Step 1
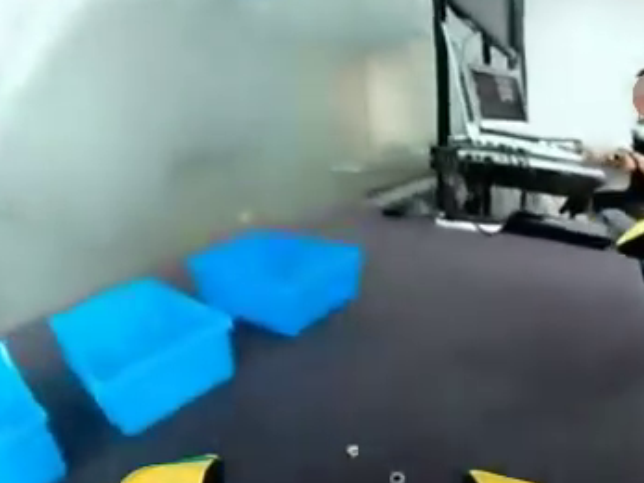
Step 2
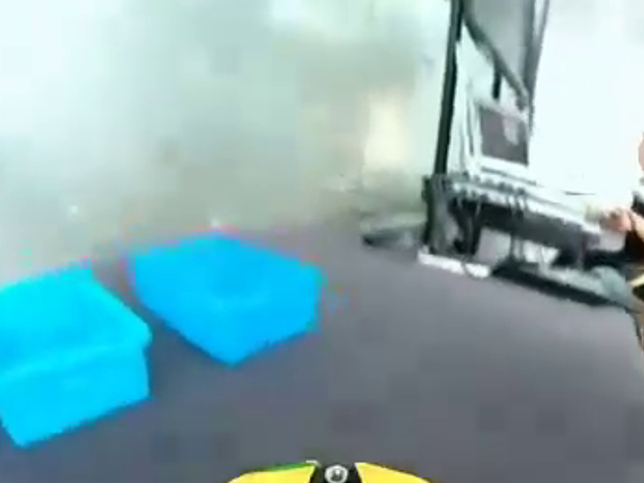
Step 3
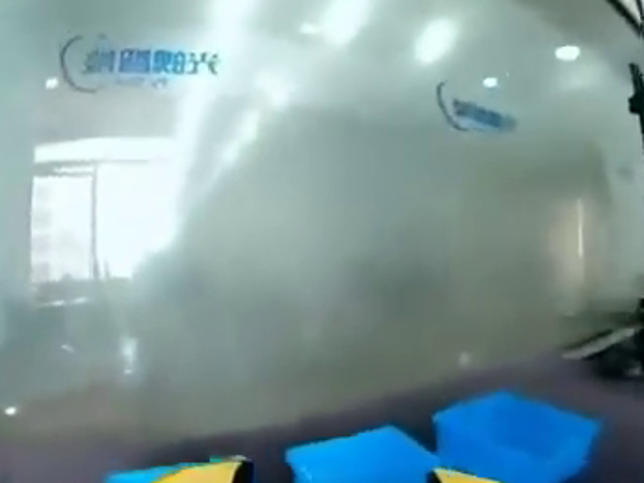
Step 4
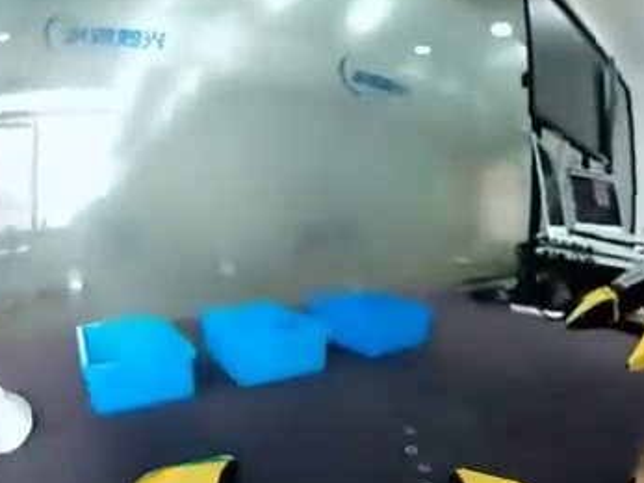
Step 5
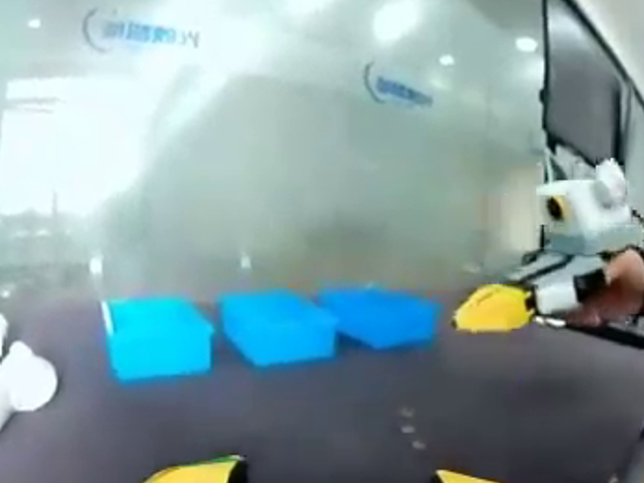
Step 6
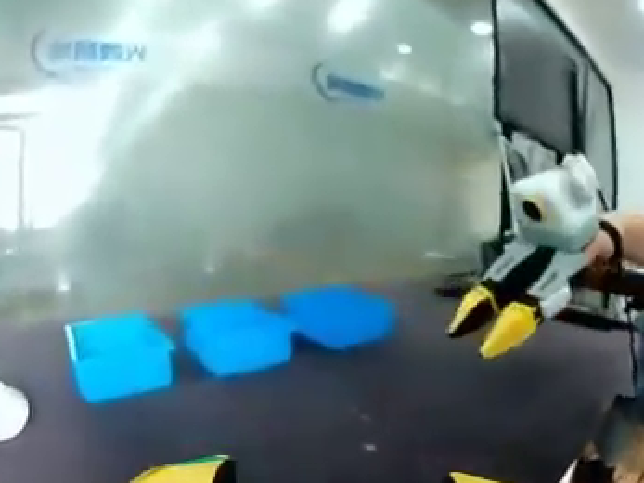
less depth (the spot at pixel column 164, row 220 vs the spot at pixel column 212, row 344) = The spot at pixel column 212, row 344.
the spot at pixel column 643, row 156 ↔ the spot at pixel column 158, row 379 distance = 3801 mm.
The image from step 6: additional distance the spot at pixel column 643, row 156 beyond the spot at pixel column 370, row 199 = 1490 mm.
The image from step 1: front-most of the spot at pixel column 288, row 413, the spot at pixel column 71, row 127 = The spot at pixel column 288, row 413.
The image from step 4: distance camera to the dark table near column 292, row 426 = 319 mm.
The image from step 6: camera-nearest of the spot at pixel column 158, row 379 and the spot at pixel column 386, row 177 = The spot at pixel column 158, row 379.
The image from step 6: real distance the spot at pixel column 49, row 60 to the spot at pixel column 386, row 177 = 893 mm.
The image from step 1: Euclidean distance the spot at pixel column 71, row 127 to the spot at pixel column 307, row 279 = 421 mm.
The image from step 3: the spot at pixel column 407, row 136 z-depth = 662 mm.
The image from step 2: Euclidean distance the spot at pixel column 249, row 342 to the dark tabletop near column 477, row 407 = 187 mm.
